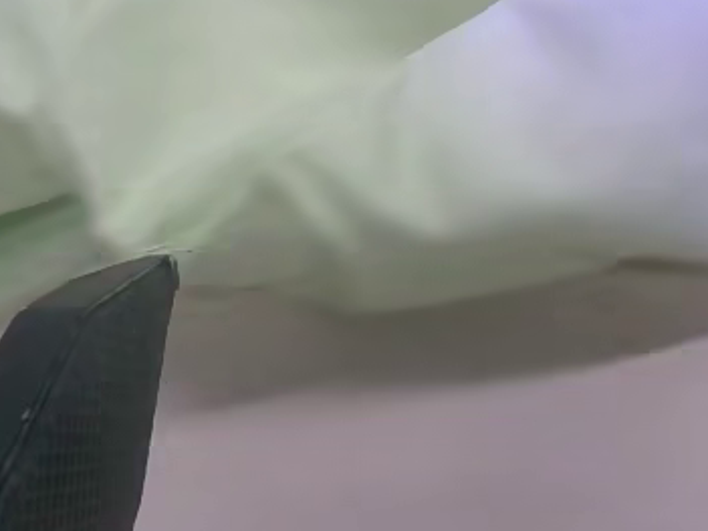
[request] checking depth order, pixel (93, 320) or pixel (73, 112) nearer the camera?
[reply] pixel (93, 320)
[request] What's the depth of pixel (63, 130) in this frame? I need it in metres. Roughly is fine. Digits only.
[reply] 0.19
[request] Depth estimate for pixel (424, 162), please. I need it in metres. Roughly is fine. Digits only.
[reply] 0.15
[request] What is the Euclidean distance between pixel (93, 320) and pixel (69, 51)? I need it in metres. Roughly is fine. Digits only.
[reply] 0.14
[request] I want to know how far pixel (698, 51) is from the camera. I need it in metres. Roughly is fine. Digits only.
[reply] 0.15
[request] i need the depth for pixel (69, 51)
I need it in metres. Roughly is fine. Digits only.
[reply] 0.19
